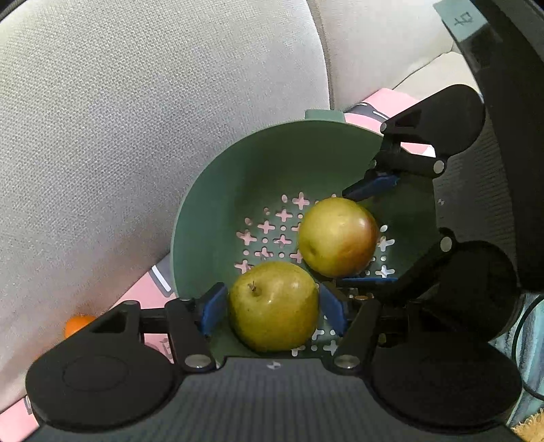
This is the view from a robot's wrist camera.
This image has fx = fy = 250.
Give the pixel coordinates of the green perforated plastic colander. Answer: <217, 211>
